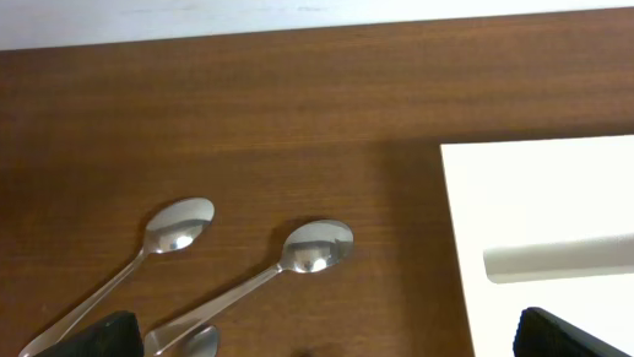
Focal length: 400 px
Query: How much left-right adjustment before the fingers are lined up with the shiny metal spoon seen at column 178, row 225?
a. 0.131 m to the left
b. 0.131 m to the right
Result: a. 0.131 m to the left
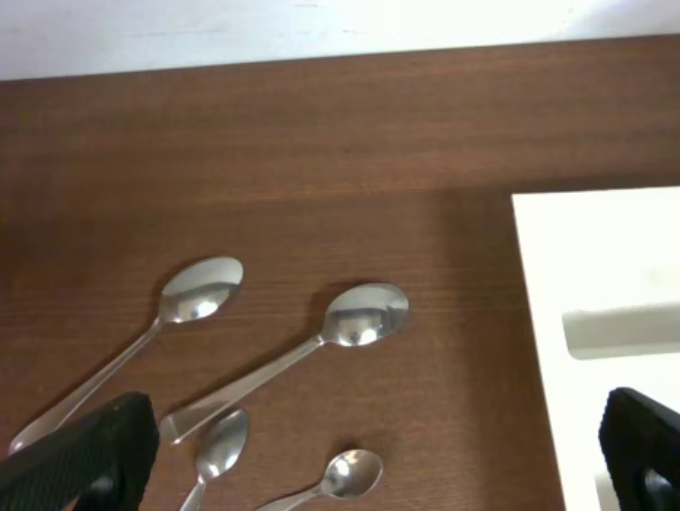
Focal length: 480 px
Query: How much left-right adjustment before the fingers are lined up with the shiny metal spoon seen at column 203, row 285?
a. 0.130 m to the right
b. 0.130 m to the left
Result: b. 0.130 m to the left
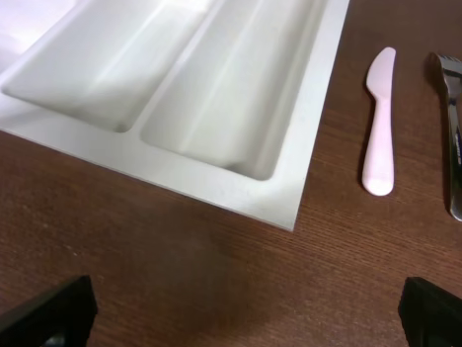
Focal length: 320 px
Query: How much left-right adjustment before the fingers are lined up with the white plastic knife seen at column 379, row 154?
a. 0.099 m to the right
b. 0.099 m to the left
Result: a. 0.099 m to the right
